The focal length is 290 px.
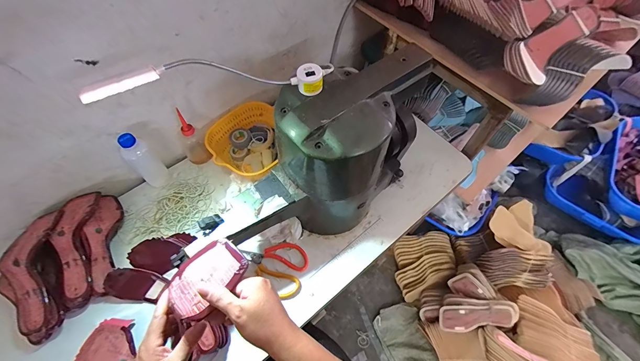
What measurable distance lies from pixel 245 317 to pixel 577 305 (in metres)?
1.586

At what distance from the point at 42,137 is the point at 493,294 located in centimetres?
147.0

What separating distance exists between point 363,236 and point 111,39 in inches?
25.66

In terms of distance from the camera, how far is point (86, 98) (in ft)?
1.102

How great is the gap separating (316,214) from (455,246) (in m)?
0.958

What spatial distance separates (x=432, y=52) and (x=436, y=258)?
0.941m

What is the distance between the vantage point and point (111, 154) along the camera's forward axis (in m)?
0.675

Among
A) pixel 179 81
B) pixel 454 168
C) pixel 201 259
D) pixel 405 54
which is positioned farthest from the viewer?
pixel 454 168

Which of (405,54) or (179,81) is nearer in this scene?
(405,54)

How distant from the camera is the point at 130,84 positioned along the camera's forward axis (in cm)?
35.3

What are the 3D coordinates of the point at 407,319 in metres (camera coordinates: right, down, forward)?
(0.387, 0.615, 1.292)

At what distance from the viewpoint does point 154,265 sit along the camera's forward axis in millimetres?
592

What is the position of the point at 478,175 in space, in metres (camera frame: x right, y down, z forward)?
(0.588, -0.018, 1.076)

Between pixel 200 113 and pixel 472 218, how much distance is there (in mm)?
1182

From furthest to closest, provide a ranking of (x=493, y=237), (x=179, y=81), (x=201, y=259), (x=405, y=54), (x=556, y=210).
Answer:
(x=556, y=210)
(x=493, y=237)
(x=179, y=81)
(x=405, y=54)
(x=201, y=259)

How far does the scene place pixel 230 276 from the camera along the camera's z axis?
370 millimetres

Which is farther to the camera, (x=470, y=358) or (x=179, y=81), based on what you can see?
(x=470, y=358)

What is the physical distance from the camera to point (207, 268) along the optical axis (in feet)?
1.271

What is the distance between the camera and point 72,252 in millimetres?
608

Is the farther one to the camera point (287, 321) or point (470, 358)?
point (470, 358)

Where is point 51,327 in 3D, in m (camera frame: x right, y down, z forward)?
(-0.529, 0.289, 0.573)

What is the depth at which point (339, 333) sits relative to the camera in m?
1.282

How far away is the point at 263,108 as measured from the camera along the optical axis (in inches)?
32.51
